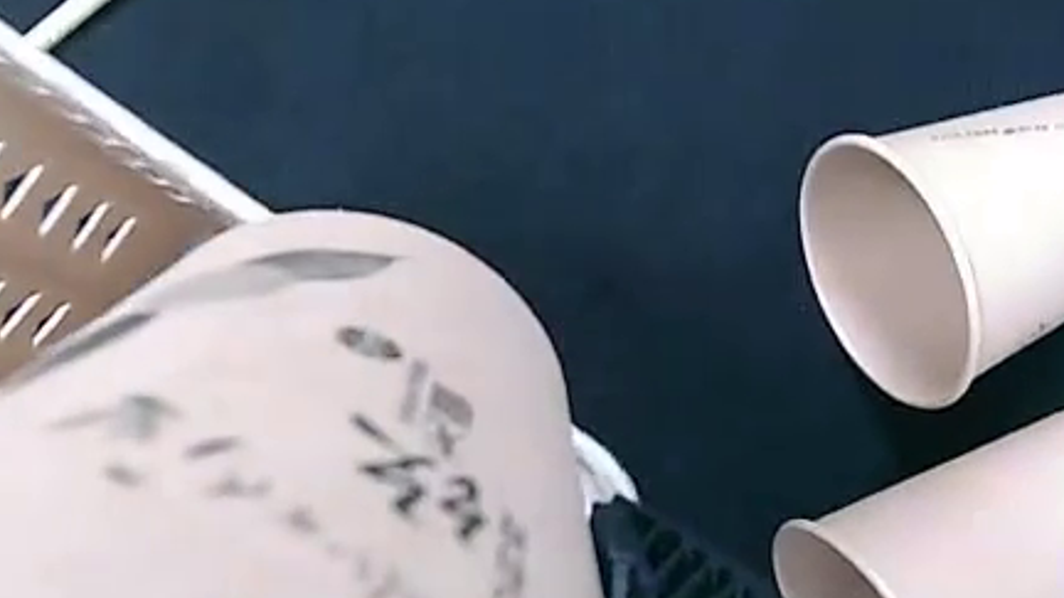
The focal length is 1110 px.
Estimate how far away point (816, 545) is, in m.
0.283
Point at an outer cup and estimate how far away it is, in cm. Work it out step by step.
Location: (961, 235)
Edge pixels: (984, 114), (1030, 341)
Span in the image = sqrt((1030 - 984)^2 + (341 - 114)^2) = 232 px
True span: about 5.9 cm
Distance from the camera = focal length * true span / span in the image = 1110 * 5.9 / 232 = 28.2 cm
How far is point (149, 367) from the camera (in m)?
0.093
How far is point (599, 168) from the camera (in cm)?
33.1
